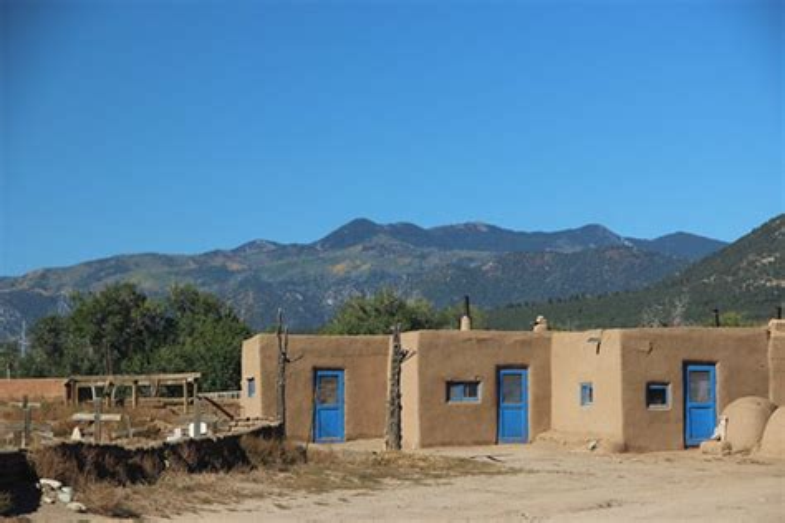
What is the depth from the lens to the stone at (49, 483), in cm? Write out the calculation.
Edges: (38, 482), (63, 485)
True span across the line of sight ≈ 31.7 cm
Span in pixels = sqrt((63 - 38)^2 + (485 - 482)^2) = 25 px
Focal length ≈ 1330 px
Distance = focal length * true span / span in pixels = 1330 * 31.7 / 25 = 1686.4 cm
